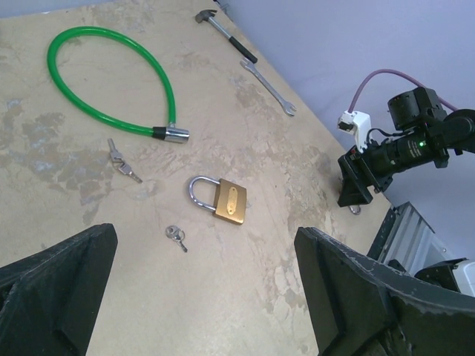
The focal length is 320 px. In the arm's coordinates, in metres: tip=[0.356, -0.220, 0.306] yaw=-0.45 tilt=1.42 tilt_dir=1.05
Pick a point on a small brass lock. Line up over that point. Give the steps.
Small brass lock: pixel (228, 205)
Going straight down, the gripper lands at: (102, 321)
Error right in the picture ~ 0.158 m
Error up in the picture ~ 0.181 m
Picture right, in the arm's axes = (cos(yaw), sin(yaw)) = (cos(-0.45), sin(-0.45)) = (0.900, -0.435)
Picture up, in the arm's axes = (-sin(yaw), cos(yaw)) = (0.435, 0.900)
Move = error right * picture right + error up * picture up = 0.158 * (0.900, -0.435) + 0.181 * (0.435, 0.900) = (0.221, 0.094) m
New position = tip + move = (0.356, -0.220) + (0.221, 0.094) = (0.577, -0.126) m
Length of the move = sqrt(0.221**2 + 0.094**2) = 0.240 m
Already lined up (within 0.02 m)? 0.240 >= 0.02, so no
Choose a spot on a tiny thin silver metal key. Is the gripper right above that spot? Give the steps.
Tiny thin silver metal key: pixel (174, 233)
Going straight down, the gripper lands at: (102, 321)
Error right in the picture ~ 0.076 m
Error up in the picture ~ 0.123 m
Picture right, in the arm's axes = (cos(yaw), sin(yaw)) = (cos(-0.45), sin(-0.45)) = (0.900, -0.435)
Picture up, in the arm's axes = (-sin(yaw), cos(yaw)) = (0.435, 0.900)
Move = error right * picture right + error up * picture up = 0.076 * (0.900, -0.435) + 0.123 * (0.435, 0.900) = (0.122, 0.078) m
New position = tip + move = (0.356, -0.220) + (0.122, 0.078) = (0.478, -0.142) m
Length of the move = sqrt(0.122**2 + 0.078**2) = 0.145 m
Lined up (within 0.02 m)? 0.145 >= 0.02, so no
